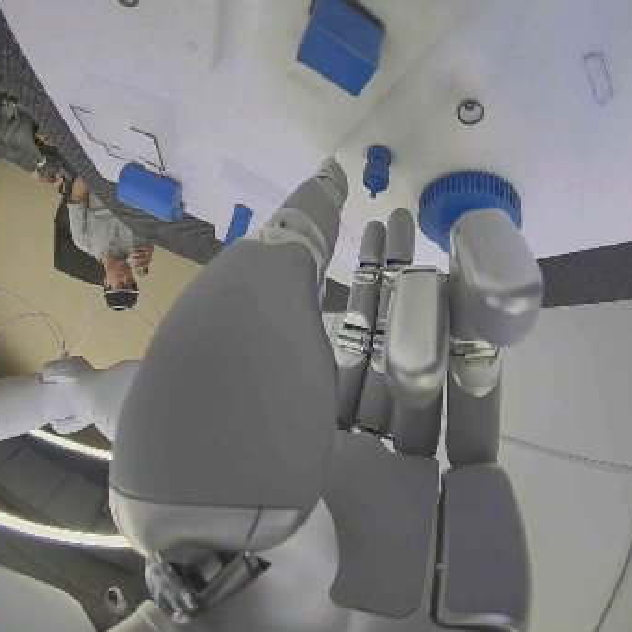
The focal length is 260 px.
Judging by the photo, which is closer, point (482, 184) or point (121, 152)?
point (482, 184)

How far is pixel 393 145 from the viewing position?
0.336 ft

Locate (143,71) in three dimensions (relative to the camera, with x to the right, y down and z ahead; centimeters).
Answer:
(-8.5, -9.4, 8.1)

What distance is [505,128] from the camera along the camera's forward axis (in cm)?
7.2

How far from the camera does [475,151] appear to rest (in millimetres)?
88

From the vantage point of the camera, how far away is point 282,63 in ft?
0.238

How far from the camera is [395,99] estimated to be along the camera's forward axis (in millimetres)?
80

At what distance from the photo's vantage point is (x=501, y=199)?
95mm

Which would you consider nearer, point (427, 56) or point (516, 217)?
point (427, 56)

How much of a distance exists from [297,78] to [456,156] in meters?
0.076

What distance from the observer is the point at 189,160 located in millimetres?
157

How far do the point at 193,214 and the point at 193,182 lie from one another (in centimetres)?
8.9

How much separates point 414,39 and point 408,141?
0.047 metres

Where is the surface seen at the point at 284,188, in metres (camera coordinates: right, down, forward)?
(-0.022, -0.071, 0.164)

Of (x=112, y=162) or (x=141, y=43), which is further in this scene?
(x=112, y=162)

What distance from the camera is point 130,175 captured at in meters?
0.170

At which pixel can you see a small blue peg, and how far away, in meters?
[377,169], 0.105 meters

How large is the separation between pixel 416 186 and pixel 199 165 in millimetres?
154
